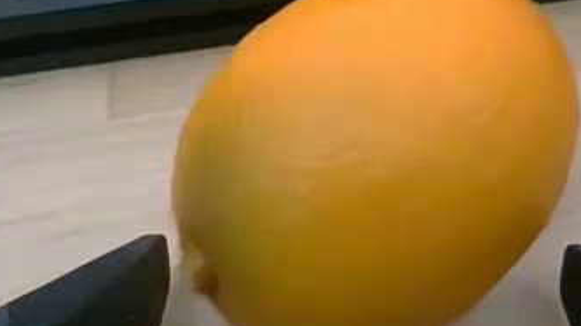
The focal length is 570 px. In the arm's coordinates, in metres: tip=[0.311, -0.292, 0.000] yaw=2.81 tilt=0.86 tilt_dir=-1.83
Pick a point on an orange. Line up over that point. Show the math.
Orange: at (379, 161)
Where the gripper would land: (374, 260)
Gap right in the image ≈ 0.001 m
Gap up in the image ≈ 0.000 m
Image right, in the arm's axes = (cos(yaw), sin(yaw)) = (cos(2.81), sin(2.81)) = (-0.946, 0.326)
Image up, in the arm's axes = (-sin(yaw), cos(yaw)) = (-0.326, -0.946)
Move = gap right × image right + gap up × image up = 0.001 × (-0.946, 0.326) + 0.000 × (-0.326, -0.946) = (-0.001, 0.000) m
Goal = tip + move = (0.311, -0.292) + (-0.001, 0.000) = (0.310, -0.292) m
Length of the move = √((-0.001)² + 0.000²) = 0.001 m
Lined up already (within 0.02 m)? 0.001 < 0.02, so yes
